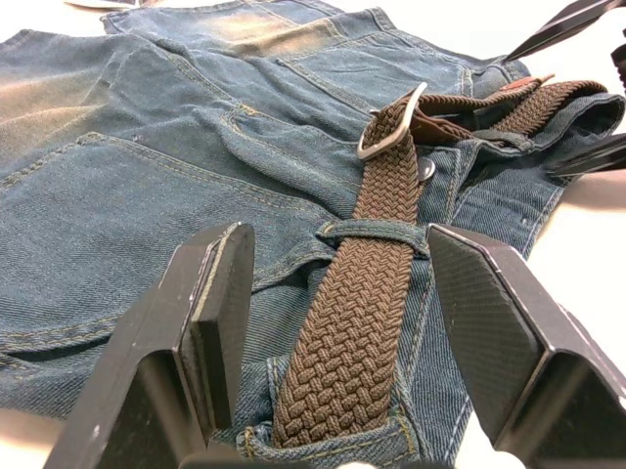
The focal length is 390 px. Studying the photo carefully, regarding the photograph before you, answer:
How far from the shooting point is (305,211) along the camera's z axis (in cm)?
18.4

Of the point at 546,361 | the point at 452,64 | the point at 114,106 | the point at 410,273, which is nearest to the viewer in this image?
the point at 546,361

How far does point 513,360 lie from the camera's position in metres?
0.064

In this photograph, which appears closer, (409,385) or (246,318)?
(246,318)

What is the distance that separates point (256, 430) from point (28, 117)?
0.263 m

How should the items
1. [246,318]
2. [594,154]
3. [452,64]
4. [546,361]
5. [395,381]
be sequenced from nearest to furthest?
[546,361], [246,318], [395,381], [594,154], [452,64]

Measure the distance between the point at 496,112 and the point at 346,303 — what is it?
178 millimetres

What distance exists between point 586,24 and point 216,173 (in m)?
0.213

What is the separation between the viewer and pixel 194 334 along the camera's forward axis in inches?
2.39

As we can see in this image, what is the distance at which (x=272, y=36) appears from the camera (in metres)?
0.367

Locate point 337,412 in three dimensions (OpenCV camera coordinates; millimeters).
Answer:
(7, 48, 102)

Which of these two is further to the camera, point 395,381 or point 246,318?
point 395,381

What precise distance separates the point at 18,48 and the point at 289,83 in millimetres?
274

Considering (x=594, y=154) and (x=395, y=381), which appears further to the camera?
(x=594, y=154)

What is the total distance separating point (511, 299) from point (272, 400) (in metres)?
0.074

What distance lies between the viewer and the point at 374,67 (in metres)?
0.341

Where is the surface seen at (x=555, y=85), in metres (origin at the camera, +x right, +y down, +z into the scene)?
(0.147, -0.090, 0.232)

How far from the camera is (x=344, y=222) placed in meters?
0.172

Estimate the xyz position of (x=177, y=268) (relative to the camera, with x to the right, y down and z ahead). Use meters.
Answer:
(-0.025, 0.006, 0.070)

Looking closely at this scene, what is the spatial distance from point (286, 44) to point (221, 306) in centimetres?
36.5

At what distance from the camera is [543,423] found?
62 millimetres

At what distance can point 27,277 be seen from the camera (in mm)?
146

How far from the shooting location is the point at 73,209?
17.7 cm
